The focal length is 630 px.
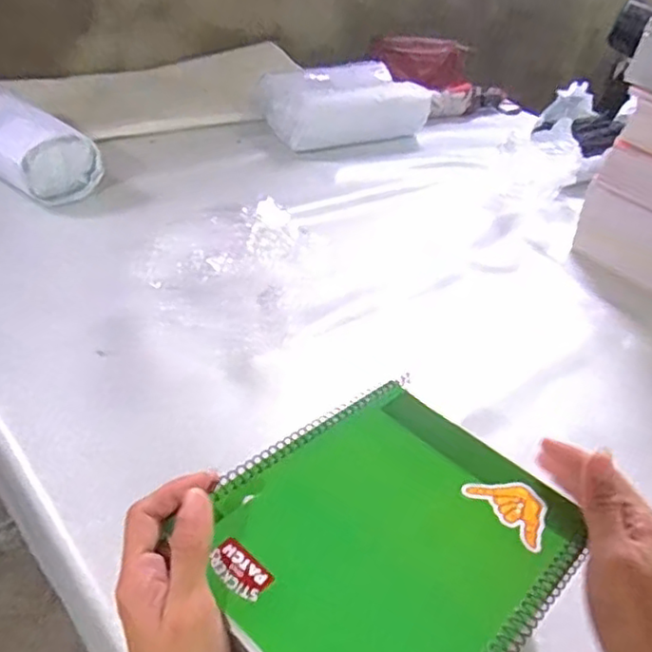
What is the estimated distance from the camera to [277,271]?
55.6cm

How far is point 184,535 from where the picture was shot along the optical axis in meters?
0.312

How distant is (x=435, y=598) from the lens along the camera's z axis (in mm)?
394

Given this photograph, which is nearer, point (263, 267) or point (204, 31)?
point (263, 267)

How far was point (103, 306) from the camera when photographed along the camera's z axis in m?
0.678

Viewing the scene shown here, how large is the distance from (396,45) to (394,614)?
1.222 meters

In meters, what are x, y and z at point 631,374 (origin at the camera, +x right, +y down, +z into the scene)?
(0.322, 0.052, 0.670)

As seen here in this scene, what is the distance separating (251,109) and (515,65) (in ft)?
4.391

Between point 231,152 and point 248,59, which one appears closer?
point 231,152

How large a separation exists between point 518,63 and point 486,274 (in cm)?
162.5

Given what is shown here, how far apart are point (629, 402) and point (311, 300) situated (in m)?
0.352

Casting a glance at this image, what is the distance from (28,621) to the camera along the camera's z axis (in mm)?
1178

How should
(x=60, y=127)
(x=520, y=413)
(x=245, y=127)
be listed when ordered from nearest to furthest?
(x=520, y=413), (x=60, y=127), (x=245, y=127)

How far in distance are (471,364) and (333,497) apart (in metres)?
0.320

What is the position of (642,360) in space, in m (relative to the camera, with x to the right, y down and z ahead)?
(0.344, 0.038, 0.689)

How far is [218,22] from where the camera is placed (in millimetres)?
1343

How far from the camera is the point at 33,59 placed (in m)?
1.151

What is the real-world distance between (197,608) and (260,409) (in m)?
0.299

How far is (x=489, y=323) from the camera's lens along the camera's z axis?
0.734 meters

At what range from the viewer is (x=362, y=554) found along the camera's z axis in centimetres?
40.3

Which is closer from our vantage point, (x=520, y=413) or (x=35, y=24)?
(x=520, y=413)

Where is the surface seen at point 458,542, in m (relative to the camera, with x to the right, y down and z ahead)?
(0.084, 0.137, 0.402)

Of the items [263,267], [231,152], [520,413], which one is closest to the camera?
[263,267]
